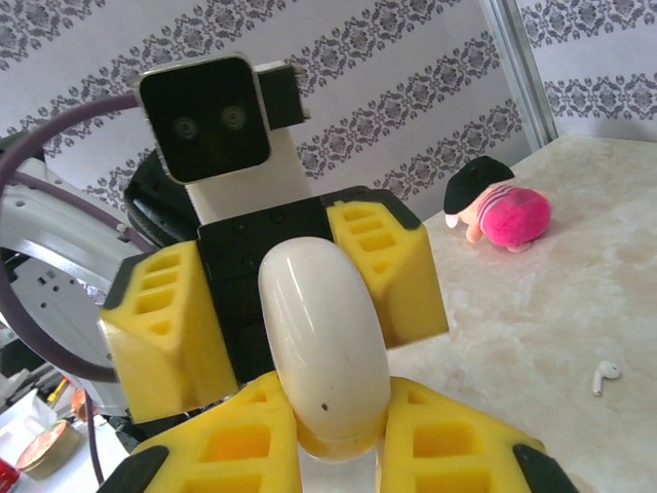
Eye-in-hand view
From which side should air be blown at the pink plush toy at <500, 211> to move it away from the photo's middle, right or left?
=> left
When handing tools across in bottom-to-top image order, which of the pink plush toy at <500, 211> or the tiny white earbud at <608, 370> passes over first?
=> the tiny white earbud
